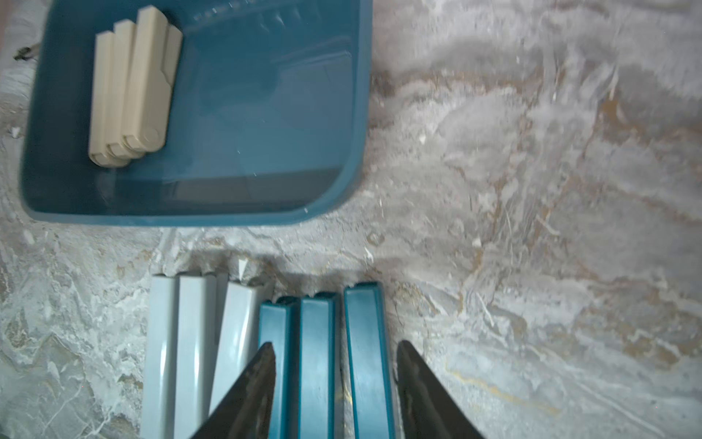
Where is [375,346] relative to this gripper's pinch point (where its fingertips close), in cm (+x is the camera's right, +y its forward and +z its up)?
(2.5, 7.1, -3.1)

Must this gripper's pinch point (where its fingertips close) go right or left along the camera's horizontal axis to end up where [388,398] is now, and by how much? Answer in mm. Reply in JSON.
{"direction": "right", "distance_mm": 33}

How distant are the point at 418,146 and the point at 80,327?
0.433m

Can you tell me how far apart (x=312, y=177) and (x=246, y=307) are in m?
0.115

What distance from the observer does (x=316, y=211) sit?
147mm

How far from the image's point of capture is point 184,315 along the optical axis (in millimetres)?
209

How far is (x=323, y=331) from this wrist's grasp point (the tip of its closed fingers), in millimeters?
87

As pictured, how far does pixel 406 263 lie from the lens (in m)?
0.196

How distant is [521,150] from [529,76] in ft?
0.176

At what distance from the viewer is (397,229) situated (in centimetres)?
20.1

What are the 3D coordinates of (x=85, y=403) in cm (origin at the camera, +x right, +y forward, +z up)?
(-29.1, 28.2, -20.1)

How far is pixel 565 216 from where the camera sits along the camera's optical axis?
0.170 meters

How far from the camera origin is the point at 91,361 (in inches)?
11.31

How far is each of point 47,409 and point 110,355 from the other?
0.122 metres

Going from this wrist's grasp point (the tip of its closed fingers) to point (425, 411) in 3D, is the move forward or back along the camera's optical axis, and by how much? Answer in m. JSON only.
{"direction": "back", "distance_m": 0.023}

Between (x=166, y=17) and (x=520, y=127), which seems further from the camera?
(x=166, y=17)

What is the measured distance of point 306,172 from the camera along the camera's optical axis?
8.83 inches

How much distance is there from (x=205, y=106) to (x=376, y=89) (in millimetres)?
189

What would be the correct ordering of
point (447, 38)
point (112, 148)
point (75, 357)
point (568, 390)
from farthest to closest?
point (75, 357) → point (112, 148) → point (447, 38) → point (568, 390)

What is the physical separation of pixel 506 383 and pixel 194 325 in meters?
0.240

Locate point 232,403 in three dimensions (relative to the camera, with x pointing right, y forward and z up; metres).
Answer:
(-0.029, 0.066, -0.047)

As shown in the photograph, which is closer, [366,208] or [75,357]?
[366,208]

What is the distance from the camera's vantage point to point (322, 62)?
0.757ft

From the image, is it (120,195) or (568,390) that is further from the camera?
(120,195)

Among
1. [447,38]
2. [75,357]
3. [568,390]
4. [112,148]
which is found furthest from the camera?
[75,357]

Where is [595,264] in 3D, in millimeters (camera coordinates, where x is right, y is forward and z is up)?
(172, 163, -29)

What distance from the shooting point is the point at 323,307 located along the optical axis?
17.9cm
